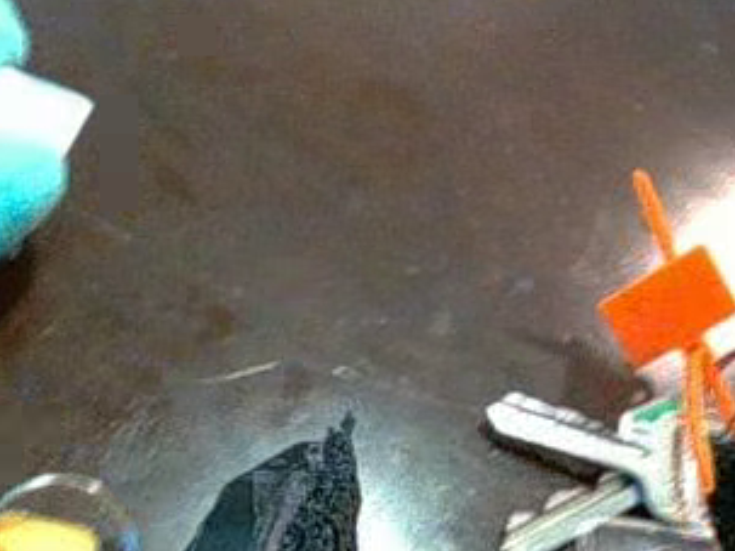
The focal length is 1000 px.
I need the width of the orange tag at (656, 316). 14 mm
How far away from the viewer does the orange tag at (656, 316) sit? 174 mm
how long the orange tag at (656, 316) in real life 21 mm
